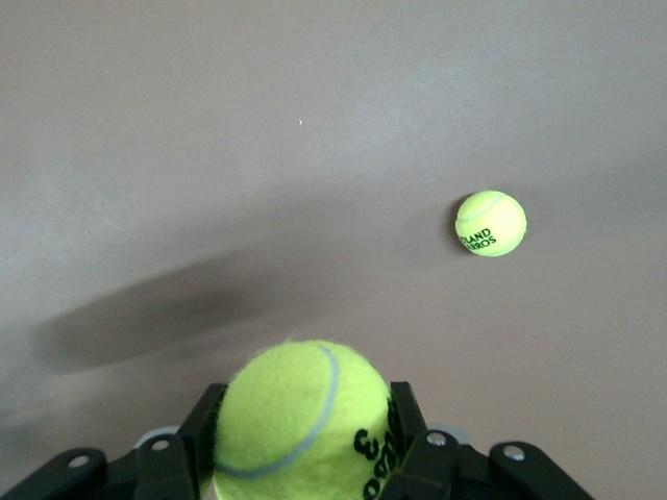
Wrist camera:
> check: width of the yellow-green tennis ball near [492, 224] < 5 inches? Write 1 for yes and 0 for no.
1
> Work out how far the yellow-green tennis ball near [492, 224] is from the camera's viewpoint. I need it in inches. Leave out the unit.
15.3
